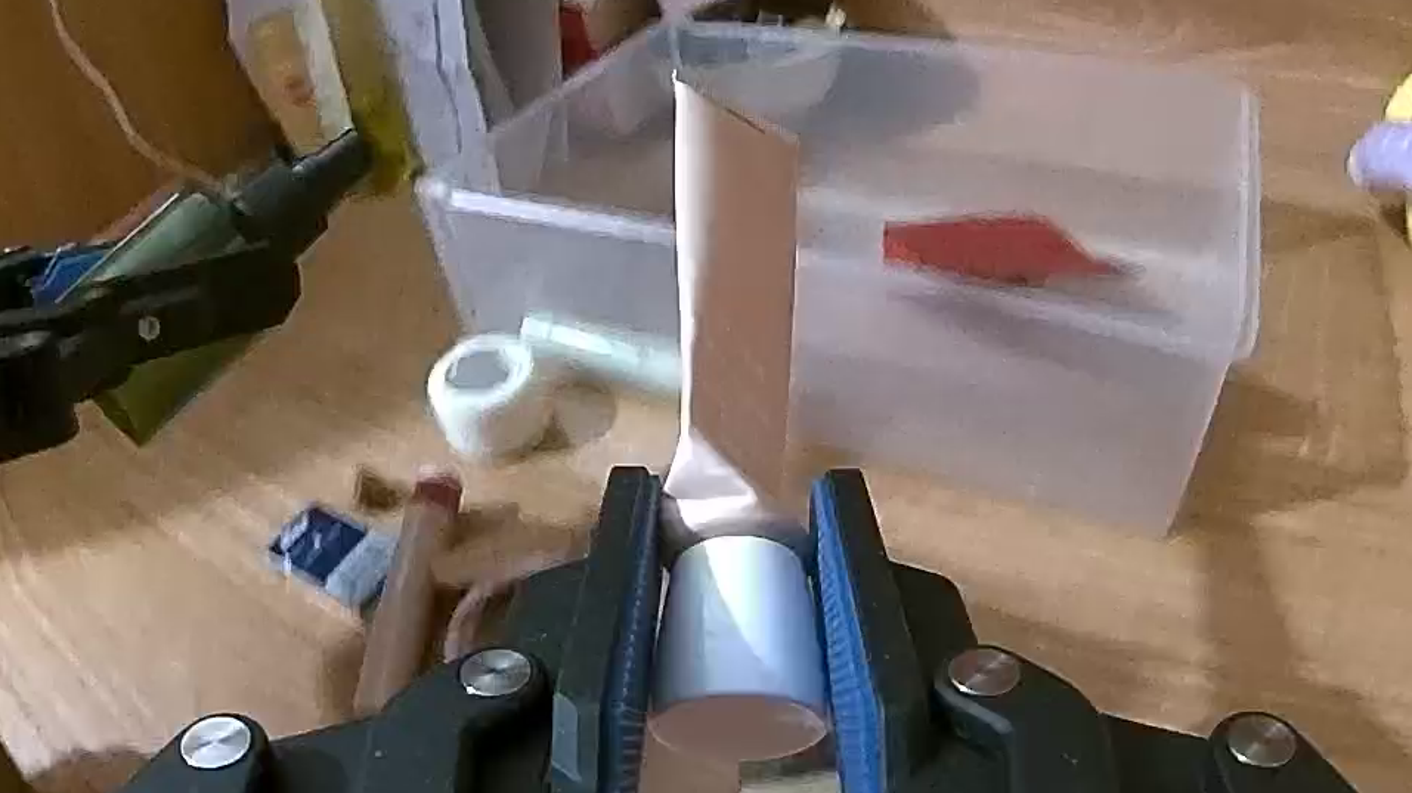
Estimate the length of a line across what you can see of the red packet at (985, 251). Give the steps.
Actual size ~ 7.7 cm
Endpoints: (882, 251), (1090, 251)
Apparent size = 1090 - 882 = 208 px
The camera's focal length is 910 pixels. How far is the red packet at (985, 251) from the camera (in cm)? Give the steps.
Depth = focal length * actual size / apparent size = 910 * 7.7 / 208 = 33.7 cm
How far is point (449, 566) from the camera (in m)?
0.23
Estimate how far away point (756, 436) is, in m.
0.12
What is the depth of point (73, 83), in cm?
42.8
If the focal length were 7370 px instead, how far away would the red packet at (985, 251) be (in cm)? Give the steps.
Depth = focal length * actual size / apparent size = 7370 * 7.7 / 208 = 272.8 cm
